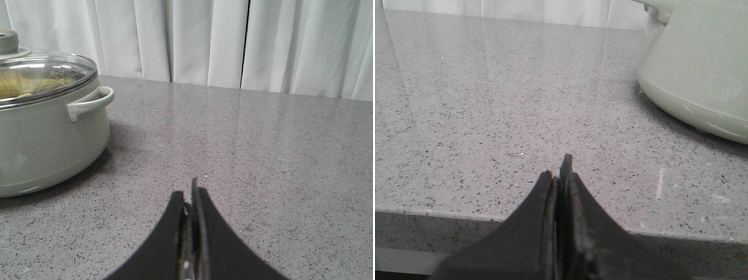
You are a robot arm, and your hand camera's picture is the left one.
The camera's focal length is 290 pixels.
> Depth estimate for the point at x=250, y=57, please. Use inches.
It's roughly 28.5 inches from the lens.
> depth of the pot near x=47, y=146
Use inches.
Maybe 14.1 inches.
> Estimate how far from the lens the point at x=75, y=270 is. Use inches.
11.5 inches from the camera.
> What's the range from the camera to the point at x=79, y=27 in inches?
Depth: 33.0 inches.
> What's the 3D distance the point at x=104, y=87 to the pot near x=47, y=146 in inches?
Around 4.4 inches.
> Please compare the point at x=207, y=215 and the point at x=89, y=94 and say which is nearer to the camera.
Pretty sure it's the point at x=207, y=215.
